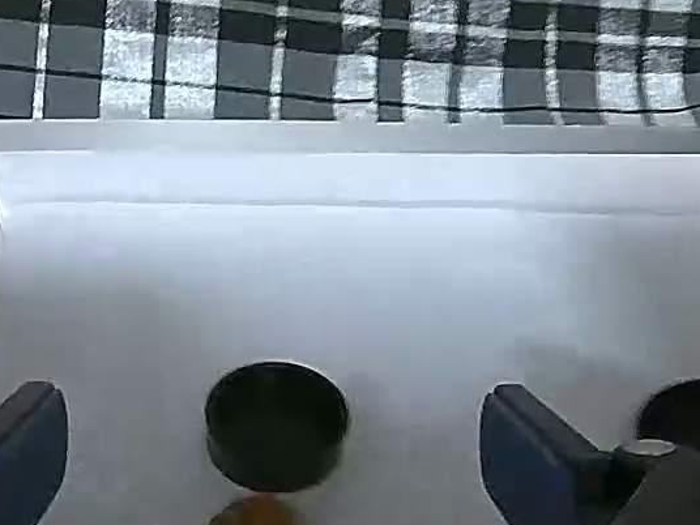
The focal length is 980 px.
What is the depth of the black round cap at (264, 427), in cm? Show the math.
Physical size ≈ 3.3 cm
Endpoints: (205, 427), (346, 427)
Apparent size = 346 − 205 = 141 px
Distance from the camera = focal length × physical size / apparent size = 980 × 3.3 / 141 = 22.9 cm
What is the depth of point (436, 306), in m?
0.27
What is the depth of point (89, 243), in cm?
28.3
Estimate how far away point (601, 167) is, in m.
0.32
